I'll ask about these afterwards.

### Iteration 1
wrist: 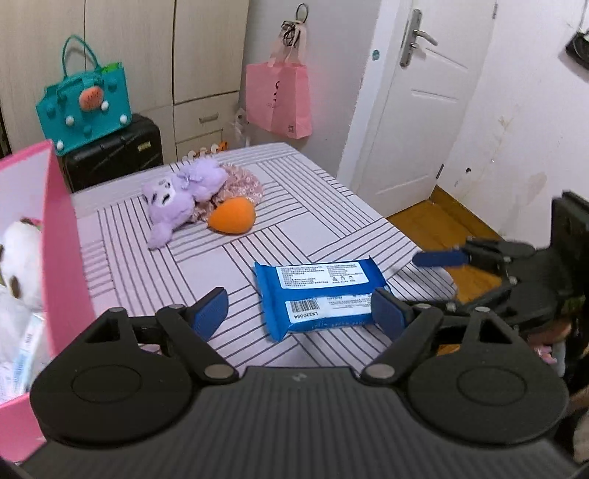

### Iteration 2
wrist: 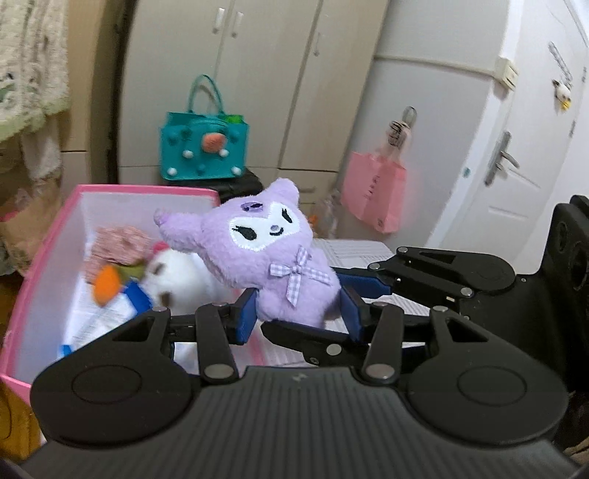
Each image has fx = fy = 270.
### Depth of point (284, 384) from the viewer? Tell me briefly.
Point (284, 384) has a depth from the camera of 5.3 centimeters.

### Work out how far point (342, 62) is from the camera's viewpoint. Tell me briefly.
Along the camera's viewing axis, point (342, 62) is 105.2 centimeters out.

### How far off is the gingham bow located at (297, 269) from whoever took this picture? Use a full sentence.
Relative to the camera, the gingham bow located at (297, 269) sits at a depth of 15.1 centimeters.

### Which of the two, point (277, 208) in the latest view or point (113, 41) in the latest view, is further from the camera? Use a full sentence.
Between point (277, 208) in the latest view and point (113, 41) in the latest view, the greater distance from the camera belongs to point (113, 41) in the latest view.

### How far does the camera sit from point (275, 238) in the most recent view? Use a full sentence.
The camera is separated from point (275, 238) in the most recent view by 15.9 centimeters.

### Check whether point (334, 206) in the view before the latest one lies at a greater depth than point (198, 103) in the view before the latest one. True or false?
false

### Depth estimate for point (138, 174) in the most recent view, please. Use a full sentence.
Along the camera's viewing axis, point (138, 174) in the most recent view is 94.1 centimeters out.

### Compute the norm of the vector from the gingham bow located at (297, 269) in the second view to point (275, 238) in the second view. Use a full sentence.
From the gingham bow located at (297, 269) in the second view to point (275, 238) in the second view it is 2.3 centimeters.

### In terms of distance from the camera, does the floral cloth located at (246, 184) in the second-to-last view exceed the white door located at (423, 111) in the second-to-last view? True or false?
false

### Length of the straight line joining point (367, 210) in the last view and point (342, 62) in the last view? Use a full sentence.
A string stretched from point (367, 210) in the last view to point (342, 62) in the last view would measure 67.2 centimeters.

